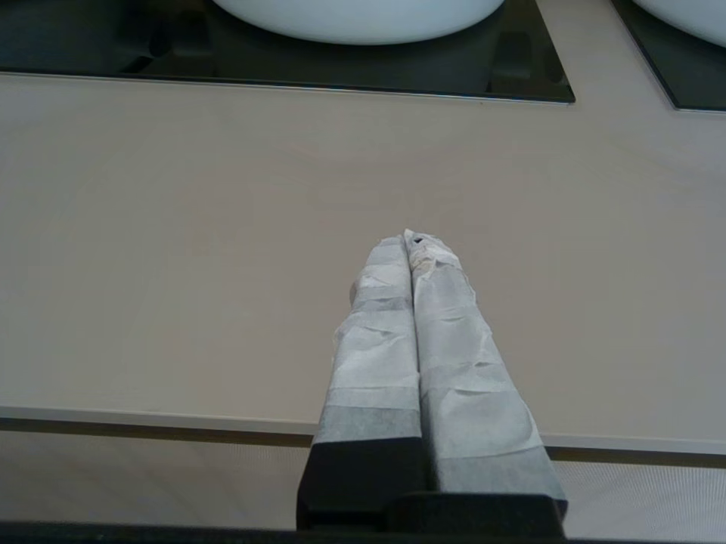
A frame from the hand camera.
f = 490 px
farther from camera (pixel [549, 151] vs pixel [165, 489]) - Pixel [549, 151].
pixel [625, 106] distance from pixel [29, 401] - 41.9 centimetres.
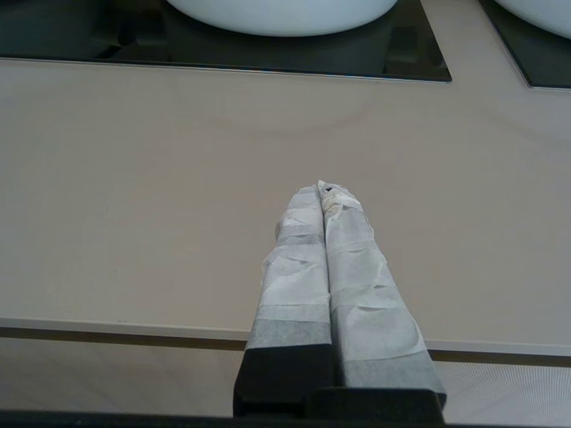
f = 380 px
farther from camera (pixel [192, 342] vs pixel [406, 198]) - Pixel [406, 198].
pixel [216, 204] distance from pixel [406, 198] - 13.7 centimetres.
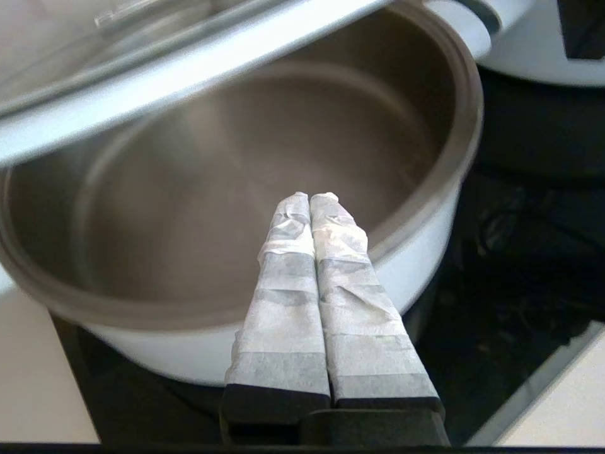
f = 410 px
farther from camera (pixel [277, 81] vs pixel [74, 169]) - Pixel [277, 81].
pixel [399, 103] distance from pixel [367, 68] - 4.6 centimetres.
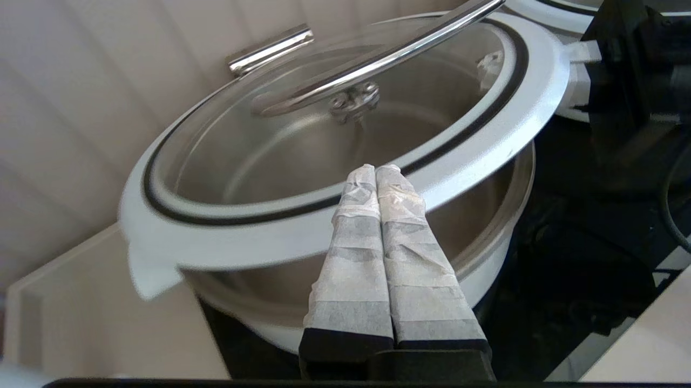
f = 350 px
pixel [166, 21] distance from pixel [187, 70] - 5.7 centimetres.
